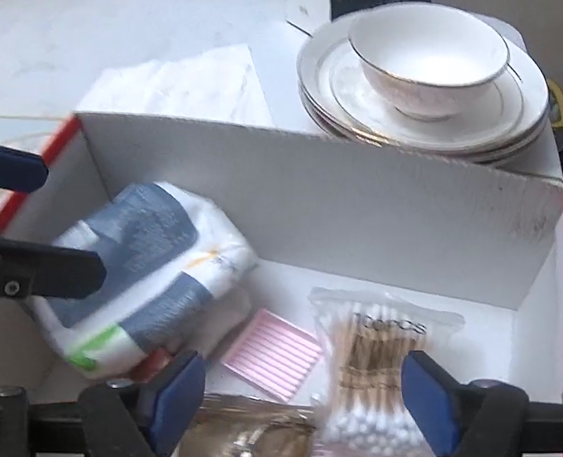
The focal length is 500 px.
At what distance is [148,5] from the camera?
595 mm

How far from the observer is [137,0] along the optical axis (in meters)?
0.61

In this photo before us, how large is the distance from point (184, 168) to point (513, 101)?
0.25 metres

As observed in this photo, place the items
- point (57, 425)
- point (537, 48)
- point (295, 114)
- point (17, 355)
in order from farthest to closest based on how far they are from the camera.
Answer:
point (537, 48), point (295, 114), point (17, 355), point (57, 425)

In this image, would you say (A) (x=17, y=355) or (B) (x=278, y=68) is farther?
(B) (x=278, y=68)

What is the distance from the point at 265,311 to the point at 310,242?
0.158ft

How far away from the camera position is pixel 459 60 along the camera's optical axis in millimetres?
349

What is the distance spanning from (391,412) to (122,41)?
19.74 inches

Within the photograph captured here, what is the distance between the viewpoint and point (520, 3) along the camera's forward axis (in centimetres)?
105.5

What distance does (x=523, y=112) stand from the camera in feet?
1.13

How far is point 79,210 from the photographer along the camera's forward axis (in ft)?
0.97

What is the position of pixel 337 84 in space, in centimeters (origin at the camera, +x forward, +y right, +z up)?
(38.3, 4.3, 11.1)

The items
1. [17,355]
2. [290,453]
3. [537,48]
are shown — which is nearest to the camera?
[290,453]

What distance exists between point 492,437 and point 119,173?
275 millimetres

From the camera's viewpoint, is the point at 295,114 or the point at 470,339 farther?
the point at 295,114

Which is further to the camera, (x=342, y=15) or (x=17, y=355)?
(x=342, y=15)

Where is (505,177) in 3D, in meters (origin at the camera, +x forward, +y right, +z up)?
(0.221, 0.104, 0.024)

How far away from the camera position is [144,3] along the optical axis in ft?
1.98

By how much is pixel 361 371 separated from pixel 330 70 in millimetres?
260

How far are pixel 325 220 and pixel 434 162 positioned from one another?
0.07 m

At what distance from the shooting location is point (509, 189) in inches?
8.82

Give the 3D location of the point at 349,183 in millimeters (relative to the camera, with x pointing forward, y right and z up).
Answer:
(258, 34, 23)

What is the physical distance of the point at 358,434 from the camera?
0.20 meters
